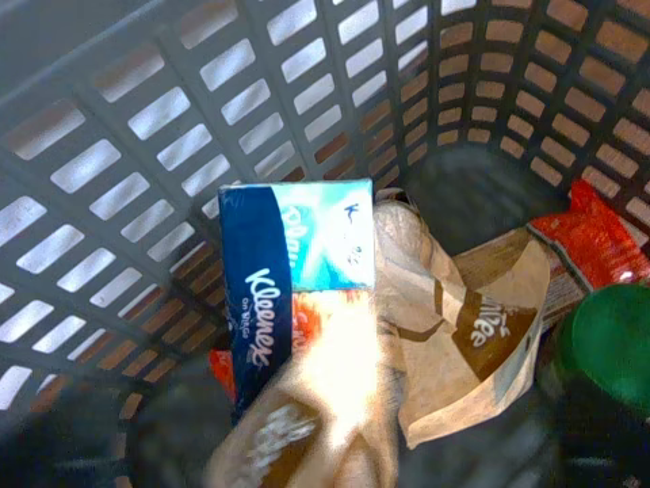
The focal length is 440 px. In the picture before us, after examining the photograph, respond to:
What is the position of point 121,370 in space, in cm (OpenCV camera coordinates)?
(-12.9, 8.0, 28.7)

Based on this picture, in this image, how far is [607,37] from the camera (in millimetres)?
221

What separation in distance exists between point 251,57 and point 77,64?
7.0cm

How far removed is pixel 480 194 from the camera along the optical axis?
349 millimetres

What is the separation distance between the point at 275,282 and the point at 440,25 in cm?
18.1

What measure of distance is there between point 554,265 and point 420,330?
0.354 ft

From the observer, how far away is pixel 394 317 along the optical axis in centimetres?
24.0

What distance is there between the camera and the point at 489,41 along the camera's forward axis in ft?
0.882

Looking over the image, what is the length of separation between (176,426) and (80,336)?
114 millimetres

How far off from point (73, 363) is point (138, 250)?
0.082 meters

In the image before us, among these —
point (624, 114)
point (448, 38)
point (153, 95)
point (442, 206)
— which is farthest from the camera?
point (442, 206)

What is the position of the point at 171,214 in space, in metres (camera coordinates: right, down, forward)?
(-0.078, -0.015, 0.229)

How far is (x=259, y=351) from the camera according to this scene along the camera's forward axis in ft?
0.682

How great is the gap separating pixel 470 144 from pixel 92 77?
0.908 feet

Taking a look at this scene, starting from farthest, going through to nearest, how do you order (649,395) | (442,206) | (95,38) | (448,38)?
(442,206) → (448,38) → (649,395) → (95,38)

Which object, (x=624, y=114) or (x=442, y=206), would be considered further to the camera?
(x=442, y=206)

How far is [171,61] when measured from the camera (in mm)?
176

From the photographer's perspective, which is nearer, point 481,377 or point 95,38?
point 95,38

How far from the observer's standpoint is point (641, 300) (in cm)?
21.7

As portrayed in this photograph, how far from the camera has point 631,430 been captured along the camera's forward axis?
2.88 inches

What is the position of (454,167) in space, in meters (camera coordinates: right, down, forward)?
(0.107, -0.063, 0.356)

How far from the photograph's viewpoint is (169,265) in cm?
25.3

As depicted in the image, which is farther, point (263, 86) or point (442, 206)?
point (442, 206)
